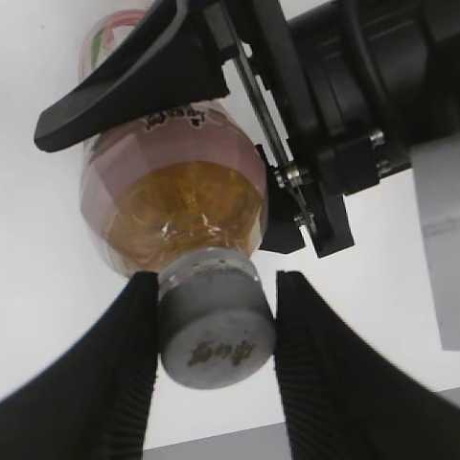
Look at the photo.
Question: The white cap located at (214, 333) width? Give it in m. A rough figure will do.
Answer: 0.03 m

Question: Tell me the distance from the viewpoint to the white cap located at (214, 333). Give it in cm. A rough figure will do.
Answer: 11 cm

